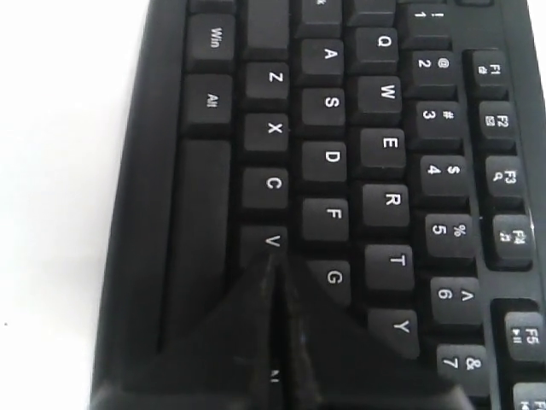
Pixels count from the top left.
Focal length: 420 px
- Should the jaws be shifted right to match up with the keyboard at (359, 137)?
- Yes
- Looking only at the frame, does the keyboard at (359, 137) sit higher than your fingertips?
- Yes.
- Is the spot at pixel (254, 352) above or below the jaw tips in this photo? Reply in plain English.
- In the photo, the spot at pixel (254, 352) is below the jaw tips.
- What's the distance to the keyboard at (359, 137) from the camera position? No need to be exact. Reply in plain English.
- 139 millimetres from the camera.
